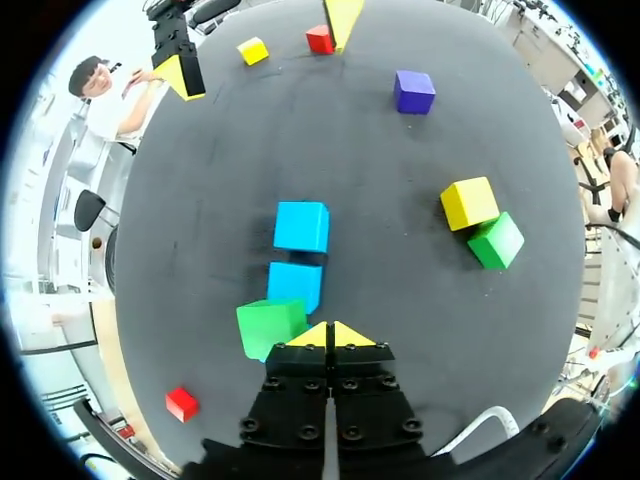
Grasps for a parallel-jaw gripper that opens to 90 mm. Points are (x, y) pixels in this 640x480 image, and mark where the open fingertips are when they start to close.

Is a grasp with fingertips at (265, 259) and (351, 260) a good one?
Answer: No

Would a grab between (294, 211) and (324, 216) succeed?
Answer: No

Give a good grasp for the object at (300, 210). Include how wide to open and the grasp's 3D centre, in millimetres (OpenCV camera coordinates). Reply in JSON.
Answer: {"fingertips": [[274, 230], [343, 231]], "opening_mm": 53, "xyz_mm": [-16, -10, 154]}

